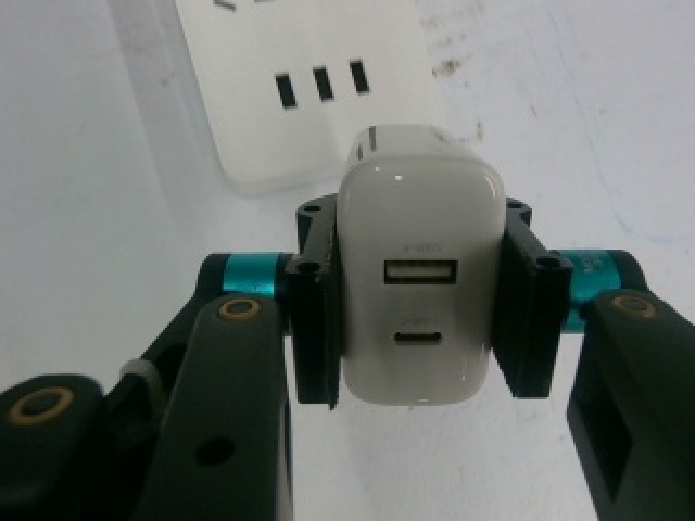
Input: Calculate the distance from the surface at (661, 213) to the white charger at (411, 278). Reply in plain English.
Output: I get 20.5cm.
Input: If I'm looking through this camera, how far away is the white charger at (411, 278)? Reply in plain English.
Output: It's about 9.6cm away.
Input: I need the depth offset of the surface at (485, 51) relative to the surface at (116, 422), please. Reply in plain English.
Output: By about 15.4cm.
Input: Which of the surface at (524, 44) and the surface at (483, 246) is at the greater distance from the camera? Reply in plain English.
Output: Farther: the surface at (524, 44)
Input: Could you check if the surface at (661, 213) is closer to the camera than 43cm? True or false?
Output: true
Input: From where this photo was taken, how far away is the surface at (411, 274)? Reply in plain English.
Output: Around 9.5cm.
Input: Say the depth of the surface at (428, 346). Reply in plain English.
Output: Approximately 10.1cm.
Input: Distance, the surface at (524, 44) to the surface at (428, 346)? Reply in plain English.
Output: 18.3cm
